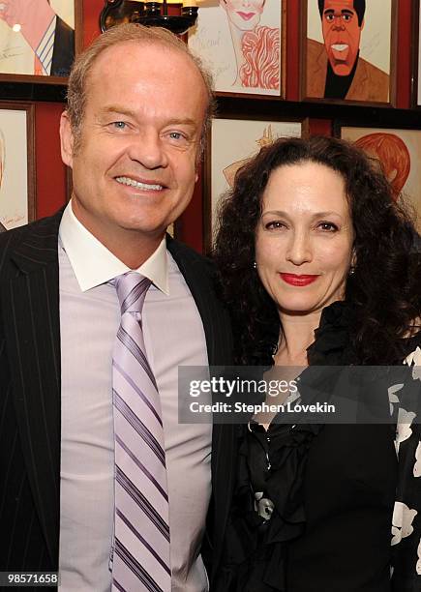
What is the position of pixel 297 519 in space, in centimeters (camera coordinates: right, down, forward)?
(16, 41, 153)

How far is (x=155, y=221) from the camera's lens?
161 centimetres

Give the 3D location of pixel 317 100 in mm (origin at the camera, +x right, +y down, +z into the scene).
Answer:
(448, -817, 3451)

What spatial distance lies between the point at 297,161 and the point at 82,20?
4.97 ft

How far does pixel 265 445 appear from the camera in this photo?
1630mm

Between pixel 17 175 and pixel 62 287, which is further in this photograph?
pixel 17 175

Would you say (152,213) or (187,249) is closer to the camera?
(152,213)

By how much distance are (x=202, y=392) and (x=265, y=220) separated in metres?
0.39

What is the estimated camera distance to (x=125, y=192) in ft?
5.22

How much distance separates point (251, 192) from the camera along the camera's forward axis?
182 cm

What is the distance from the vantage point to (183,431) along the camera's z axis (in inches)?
63.3

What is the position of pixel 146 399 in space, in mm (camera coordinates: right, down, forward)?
(-118, 193, 1536)

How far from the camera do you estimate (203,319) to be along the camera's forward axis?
1.72 m

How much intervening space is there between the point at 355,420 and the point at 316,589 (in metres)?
0.32

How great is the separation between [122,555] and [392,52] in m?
2.79

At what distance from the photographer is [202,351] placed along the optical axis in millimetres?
1689

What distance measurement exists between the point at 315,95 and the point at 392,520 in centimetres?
231

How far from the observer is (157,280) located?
1.69 m

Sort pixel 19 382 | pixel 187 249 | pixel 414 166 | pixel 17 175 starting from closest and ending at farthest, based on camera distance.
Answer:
1. pixel 19 382
2. pixel 187 249
3. pixel 17 175
4. pixel 414 166

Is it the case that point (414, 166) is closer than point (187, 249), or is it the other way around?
point (187, 249)

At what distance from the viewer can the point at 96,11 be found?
9.66 feet

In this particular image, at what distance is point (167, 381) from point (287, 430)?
251 mm

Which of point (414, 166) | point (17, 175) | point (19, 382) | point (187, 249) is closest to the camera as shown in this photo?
point (19, 382)
